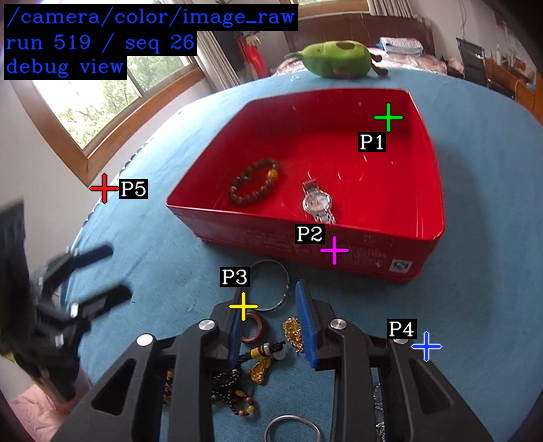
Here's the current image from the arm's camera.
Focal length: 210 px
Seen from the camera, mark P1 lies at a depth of 22.5 centimeters.
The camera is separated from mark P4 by 11.0 centimeters.
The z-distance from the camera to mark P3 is 10.1 centimeters.
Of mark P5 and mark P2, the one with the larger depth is mark P5.
